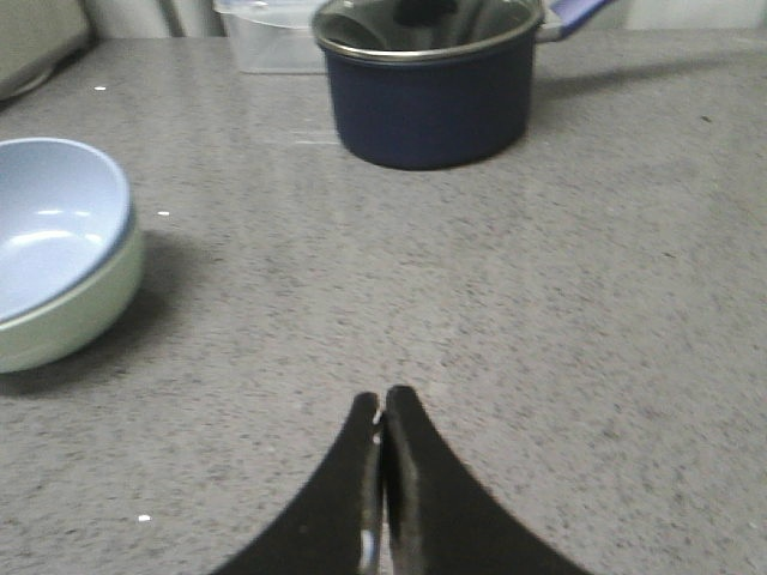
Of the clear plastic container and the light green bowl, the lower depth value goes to the light green bowl.
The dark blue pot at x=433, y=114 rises 7.9 centimeters from the countertop.
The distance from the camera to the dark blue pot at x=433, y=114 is 40.5 centimeters.
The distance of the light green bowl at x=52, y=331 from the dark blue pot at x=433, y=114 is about 26.5 centimeters.
